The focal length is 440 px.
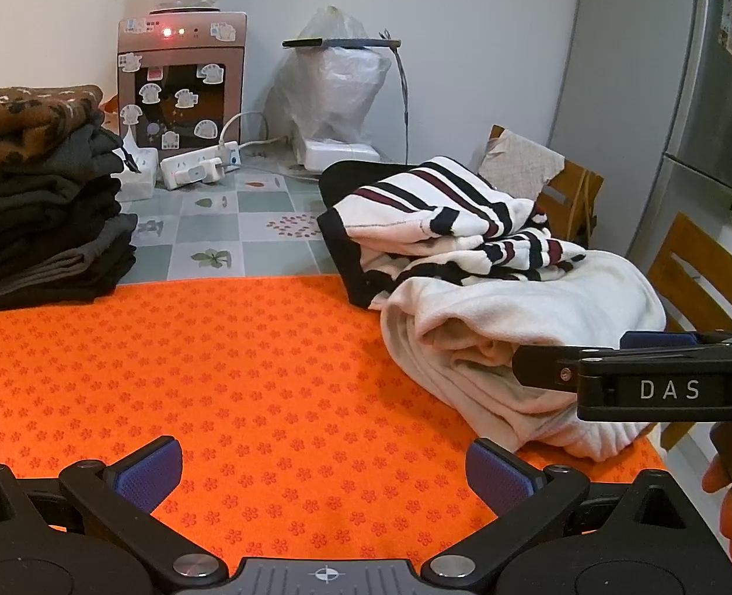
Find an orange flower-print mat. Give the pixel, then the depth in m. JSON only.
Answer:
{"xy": [227, 383], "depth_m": 0.381}

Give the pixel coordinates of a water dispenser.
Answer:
(184, 80)

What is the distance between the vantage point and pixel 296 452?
333mm

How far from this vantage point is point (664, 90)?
3.012 feet

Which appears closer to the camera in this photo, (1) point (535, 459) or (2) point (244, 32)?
(1) point (535, 459)

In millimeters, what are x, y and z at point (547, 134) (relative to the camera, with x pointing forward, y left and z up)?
(1391, -650, 586)

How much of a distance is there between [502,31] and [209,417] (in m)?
1.343

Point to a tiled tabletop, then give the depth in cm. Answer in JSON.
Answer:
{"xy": [216, 226], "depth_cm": 64.5}

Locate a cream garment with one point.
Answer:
[525, 337]

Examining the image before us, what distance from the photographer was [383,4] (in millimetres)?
996

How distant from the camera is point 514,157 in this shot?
120.4 centimetres

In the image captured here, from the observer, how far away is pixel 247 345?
16.82 inches

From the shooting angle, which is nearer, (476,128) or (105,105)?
(105,105)

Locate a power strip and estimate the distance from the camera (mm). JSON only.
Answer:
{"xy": [201, 164], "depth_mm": 766}

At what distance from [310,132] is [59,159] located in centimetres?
55.2

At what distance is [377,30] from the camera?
1.036m

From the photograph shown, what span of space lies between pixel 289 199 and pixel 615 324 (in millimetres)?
581

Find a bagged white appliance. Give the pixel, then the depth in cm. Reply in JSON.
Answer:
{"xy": [333, 91], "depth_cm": 75.5}

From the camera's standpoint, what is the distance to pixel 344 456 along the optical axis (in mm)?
338

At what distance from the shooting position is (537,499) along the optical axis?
0.258 feet

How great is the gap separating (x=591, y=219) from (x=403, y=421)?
35.88 inches

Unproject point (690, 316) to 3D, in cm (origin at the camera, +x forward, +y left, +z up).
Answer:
(87.1, -81.3, -2.7)

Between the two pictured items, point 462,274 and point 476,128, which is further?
point 476,128
